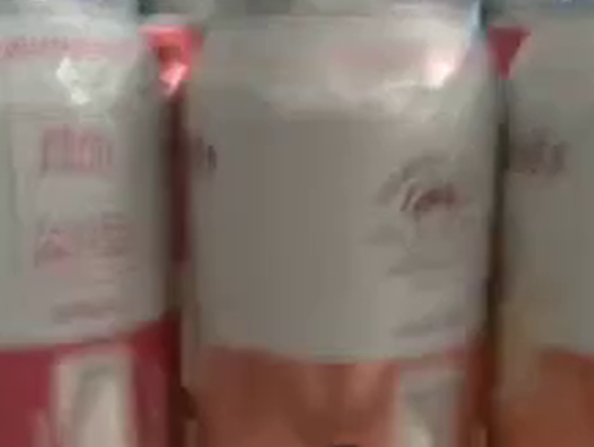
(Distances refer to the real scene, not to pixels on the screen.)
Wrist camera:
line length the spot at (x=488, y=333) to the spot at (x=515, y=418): 1.9 cm
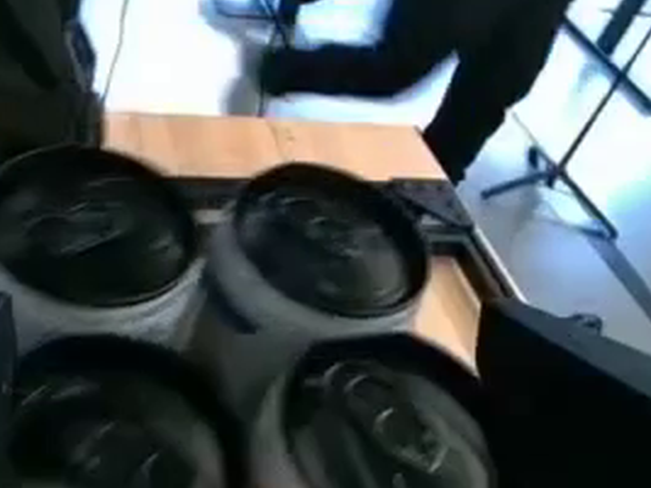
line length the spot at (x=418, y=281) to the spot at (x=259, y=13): 268.3 cm
